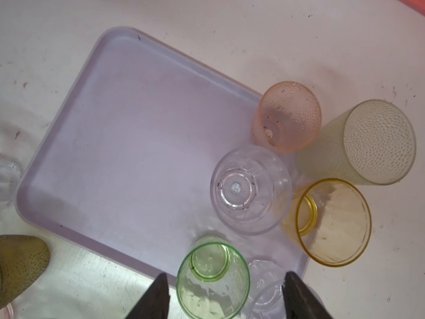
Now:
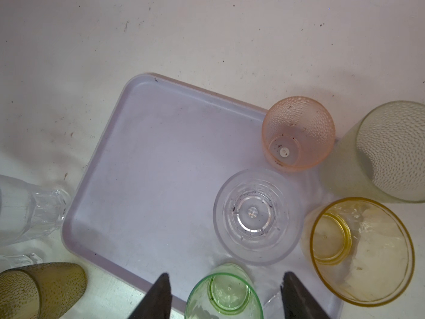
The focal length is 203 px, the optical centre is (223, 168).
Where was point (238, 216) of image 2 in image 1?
[221, 191]
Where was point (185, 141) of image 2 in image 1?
[169, 111]
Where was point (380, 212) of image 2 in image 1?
[349, 192]
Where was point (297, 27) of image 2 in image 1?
[288, 12]
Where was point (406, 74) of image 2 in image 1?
[371, 78]
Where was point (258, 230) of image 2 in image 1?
[240, 205]
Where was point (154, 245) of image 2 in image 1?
[132, 217]
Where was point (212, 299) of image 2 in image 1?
[193, 269]
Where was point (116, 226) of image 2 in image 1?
[88, 197]
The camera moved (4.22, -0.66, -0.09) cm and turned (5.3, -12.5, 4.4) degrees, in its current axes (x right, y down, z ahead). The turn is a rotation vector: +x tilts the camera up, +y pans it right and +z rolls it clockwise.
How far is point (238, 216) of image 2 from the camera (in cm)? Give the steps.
Match in image 1: (221, 191)
Lens distortion: small
With the camera's turn undone = (221, 191) rotated by (-5.3, 12.5, -4.4) degrees = (269, 209)
Shift in x = 269 - 238 = 31 px
Pixels from centre = 269 - 223 = 46 px
Depth = (focal length * move right - pixels from centre * move ahead) / shift = (203 * 4.22 - 46 * (-0.09)) / 31 = (856.66 - (-4.14)) / 31 = 860.8 / 31 = 27.8 cm
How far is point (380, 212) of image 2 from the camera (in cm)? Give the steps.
Match in image 1: (349, 192)
Lens distortion: small
With the camera's turn undone = (349, 192) rotated by (-5.3, 12.5, -4.4) degrees = (427, 204)
Shift in x = 427 - 380 = 47 px
Pixels from centre = 427 - 223 = 204 px
Depth = (focal length * move right - pixels from centre * move ahead) / shift = (203 * 4.22 - 204 * (-0.09)) / 47 = (856.66 - (-18.36)) / 47 = 875.02 / 47 = 18.6 cm
